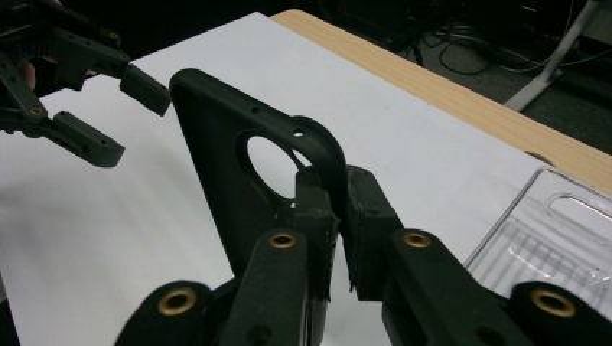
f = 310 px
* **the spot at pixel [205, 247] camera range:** 306 mm
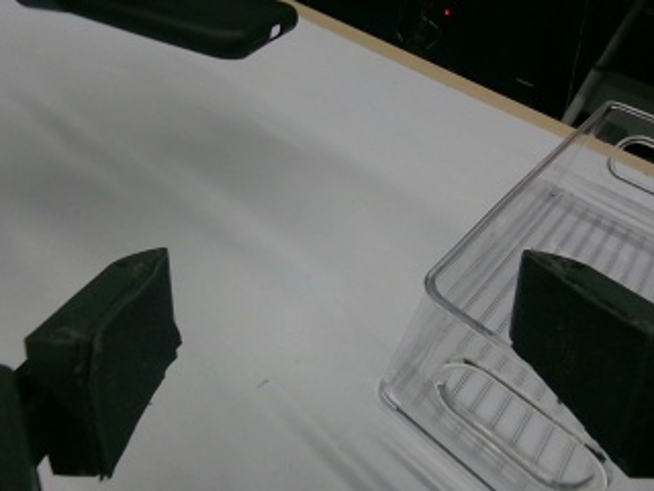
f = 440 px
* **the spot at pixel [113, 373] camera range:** 67 mm
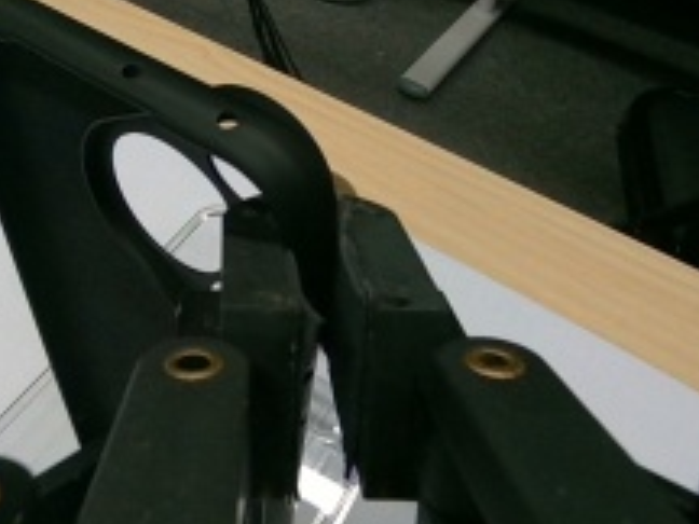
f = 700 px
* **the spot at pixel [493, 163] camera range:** 1394 mm
